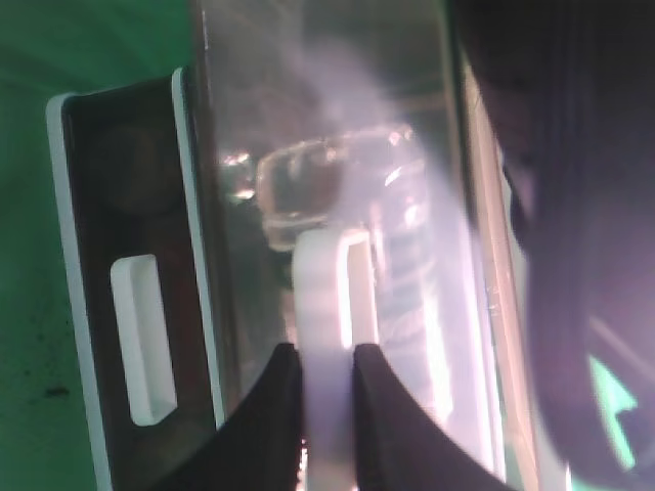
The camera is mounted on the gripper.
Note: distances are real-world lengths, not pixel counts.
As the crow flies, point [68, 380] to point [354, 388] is 27.9cm.
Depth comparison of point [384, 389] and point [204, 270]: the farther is point [204, 270].
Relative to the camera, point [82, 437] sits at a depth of 31.9cm.
